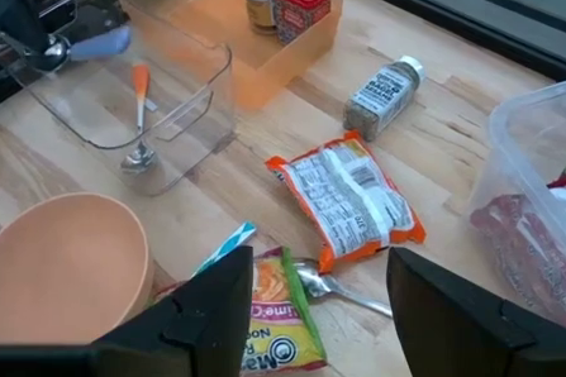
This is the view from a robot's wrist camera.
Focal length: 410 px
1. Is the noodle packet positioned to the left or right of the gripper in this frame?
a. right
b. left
b. left
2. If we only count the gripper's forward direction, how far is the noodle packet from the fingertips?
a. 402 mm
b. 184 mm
b. 184 mm
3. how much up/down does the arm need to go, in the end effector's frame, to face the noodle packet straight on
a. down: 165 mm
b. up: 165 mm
a. down: 165 mm
